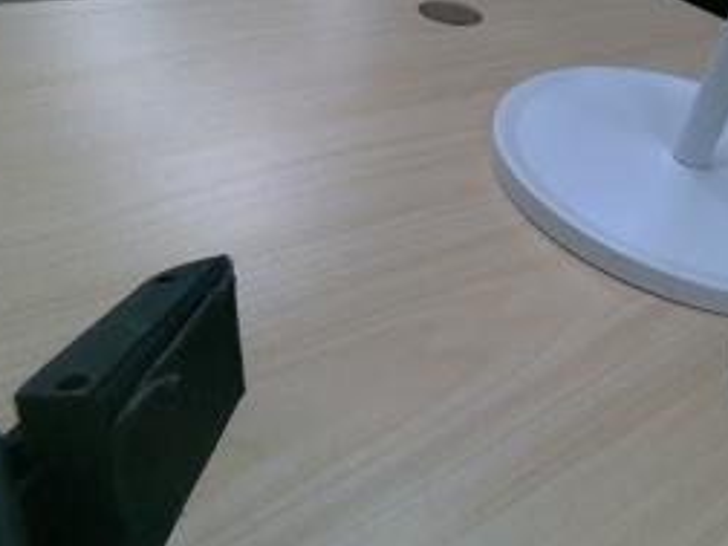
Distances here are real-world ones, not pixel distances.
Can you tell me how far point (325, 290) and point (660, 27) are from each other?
1.349 ft

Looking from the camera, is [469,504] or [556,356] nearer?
[469,504]

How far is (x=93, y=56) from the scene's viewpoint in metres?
0.37

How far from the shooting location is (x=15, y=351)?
8.42 inches

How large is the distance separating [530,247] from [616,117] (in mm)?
127

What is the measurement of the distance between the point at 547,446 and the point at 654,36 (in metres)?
0.41

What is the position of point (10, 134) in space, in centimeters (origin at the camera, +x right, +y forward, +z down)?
(-16.1, 30.3, -6.4)

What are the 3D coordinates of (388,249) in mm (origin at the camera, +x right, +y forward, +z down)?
(11, 260, -10)

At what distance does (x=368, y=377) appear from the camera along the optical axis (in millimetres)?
212

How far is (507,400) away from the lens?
208 mm

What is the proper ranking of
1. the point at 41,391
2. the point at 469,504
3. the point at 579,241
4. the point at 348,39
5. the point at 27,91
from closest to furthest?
the point at 41,391 → the point at 469,504 → the point at 579,241 → the point at 27,91 → the point at 348,39

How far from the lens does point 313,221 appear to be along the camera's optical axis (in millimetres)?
271

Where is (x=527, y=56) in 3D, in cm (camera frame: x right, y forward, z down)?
(11.2, 41.6, -14.9)

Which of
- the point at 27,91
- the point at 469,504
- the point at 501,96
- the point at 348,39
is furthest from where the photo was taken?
the point at 348,39

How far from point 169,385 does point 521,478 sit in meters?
0.14

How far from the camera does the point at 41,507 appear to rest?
0.07 m

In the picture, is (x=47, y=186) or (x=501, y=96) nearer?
(x=47, y=186)

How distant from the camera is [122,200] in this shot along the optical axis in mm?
274

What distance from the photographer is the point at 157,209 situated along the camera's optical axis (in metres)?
0.27

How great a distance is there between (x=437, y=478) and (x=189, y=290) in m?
0.12

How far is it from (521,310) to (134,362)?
7.40 inches

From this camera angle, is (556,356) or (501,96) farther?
(501,96)

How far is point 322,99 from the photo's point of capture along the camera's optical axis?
34.8 centimetres
